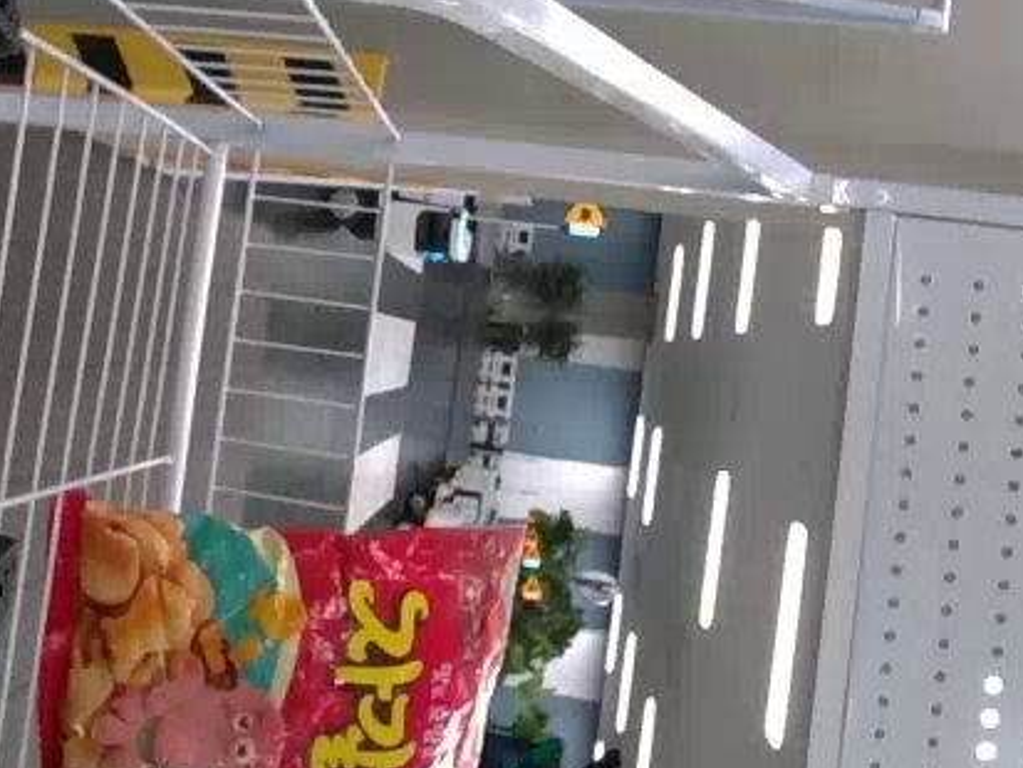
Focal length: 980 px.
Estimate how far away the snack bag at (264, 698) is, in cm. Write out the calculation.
Actual size ≈ 20.9 cm
Edge pixels: (41, 681), (483, 716)
Apparent size = √((483 - 41)² + (716 - 681)²) = 443 px
Depth = focal length × actual size / apparent size = 980 × 20.9 / 443 = 46.2 cm
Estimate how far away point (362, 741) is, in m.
0.436
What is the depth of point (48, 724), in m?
0.409
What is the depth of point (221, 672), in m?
0.422
